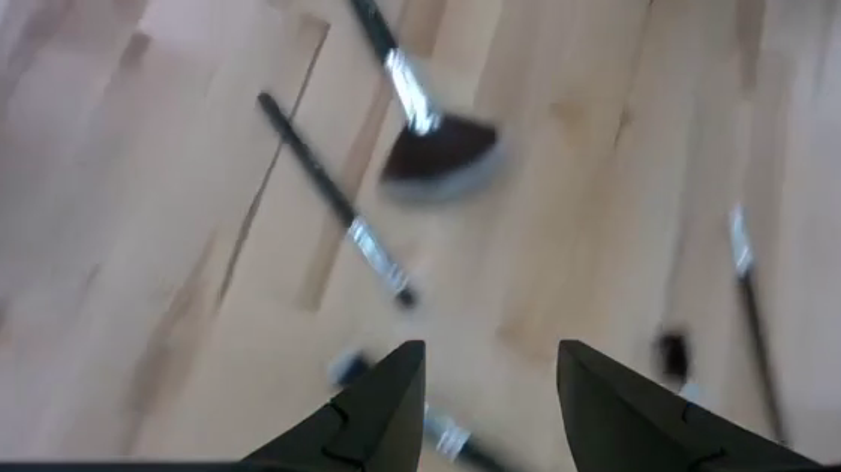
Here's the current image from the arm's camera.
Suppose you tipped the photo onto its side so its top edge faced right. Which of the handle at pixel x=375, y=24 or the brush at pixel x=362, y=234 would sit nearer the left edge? The brush
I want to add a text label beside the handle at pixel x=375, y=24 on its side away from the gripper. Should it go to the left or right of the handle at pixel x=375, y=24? Left
